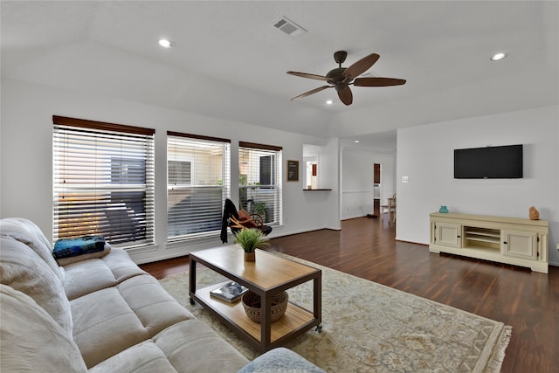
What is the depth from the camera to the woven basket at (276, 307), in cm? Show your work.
Edge pixels: (241, 301), (288, 301)
Physical size across the view ≈ 38.8 cm
Apparent size = 288 - 241 = 47 px
Focal length ≈ 250 px
Distance from the camera = focal length · physical size / apparent size = 250 · 38.8 / 47 = 206.4 cm
